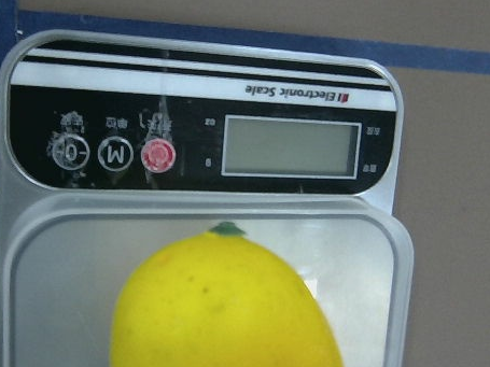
Edge to edge, the display spans 2.2 cm.
The range from the camera to the display is 18.2 cm.
